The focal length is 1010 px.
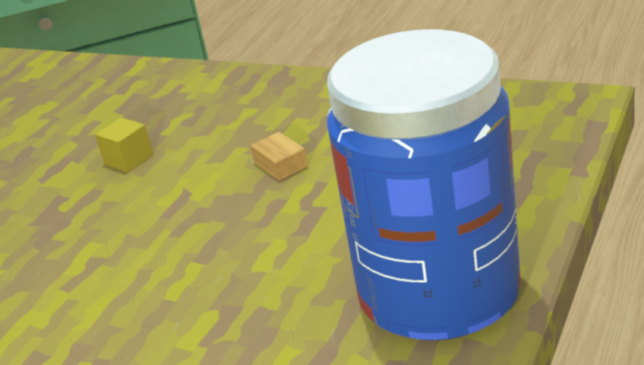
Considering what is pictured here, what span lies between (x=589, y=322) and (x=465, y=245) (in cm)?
137.8

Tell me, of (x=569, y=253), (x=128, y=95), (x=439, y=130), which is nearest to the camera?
(x=439, y=130)

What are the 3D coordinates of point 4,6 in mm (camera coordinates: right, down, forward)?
(-525, -291, 1665)

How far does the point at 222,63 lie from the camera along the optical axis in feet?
2.333

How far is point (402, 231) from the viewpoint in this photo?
40.3 centimetres

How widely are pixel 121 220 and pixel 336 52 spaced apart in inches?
87.41

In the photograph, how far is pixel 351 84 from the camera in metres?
0.396

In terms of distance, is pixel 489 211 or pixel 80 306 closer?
pixel 489 211

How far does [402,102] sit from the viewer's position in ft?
1.239

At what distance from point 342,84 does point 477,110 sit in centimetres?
5.4

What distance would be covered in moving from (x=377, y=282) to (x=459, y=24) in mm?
2411

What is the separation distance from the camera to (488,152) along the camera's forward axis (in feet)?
1.285

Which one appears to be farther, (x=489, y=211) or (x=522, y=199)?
(x=522, y=199)

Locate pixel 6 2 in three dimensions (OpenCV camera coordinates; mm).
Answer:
(-522, -297, 1663)

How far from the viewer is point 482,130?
15.25 inches

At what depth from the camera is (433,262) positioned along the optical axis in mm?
409

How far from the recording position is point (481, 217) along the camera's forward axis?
1.324 feet
